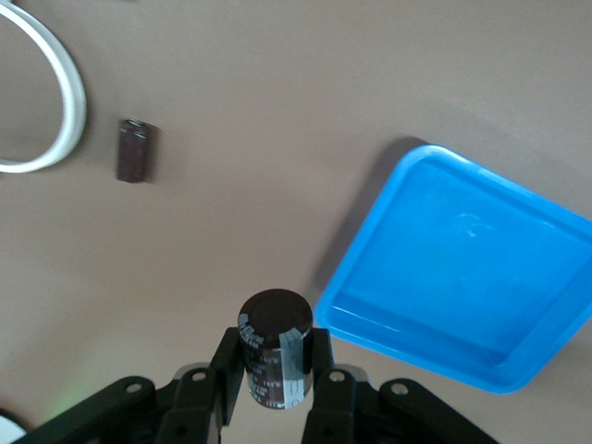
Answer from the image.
1. Width of the dark electrolytic capacitor please. [m] Answer in JSON.
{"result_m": 0.026}
2. How long is the dark electrolytic capacitor, as best you can tell in m? Answer in JSON.
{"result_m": 0.050}
3. The dark electrolytic capacitor — depth in m? Answer in JSON.
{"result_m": 0.134}
4. Report the depth value at the tray. [m] Answer in JSON.
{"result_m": 0.456}
